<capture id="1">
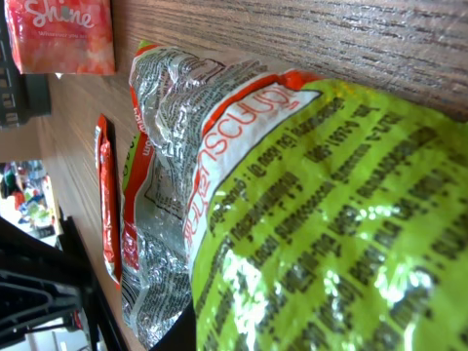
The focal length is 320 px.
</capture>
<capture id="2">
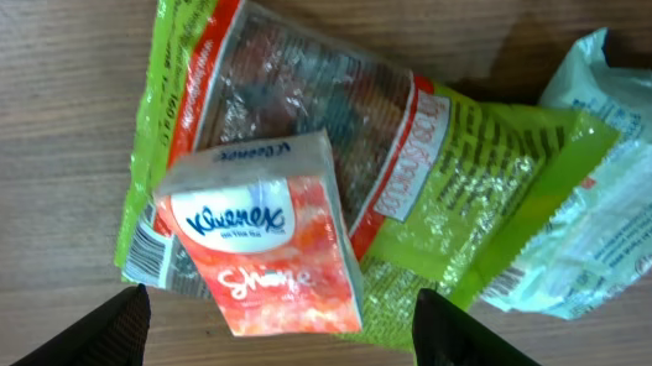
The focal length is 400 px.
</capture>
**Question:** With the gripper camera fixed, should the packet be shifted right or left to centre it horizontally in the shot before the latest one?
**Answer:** right

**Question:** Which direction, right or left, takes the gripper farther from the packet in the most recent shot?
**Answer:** left

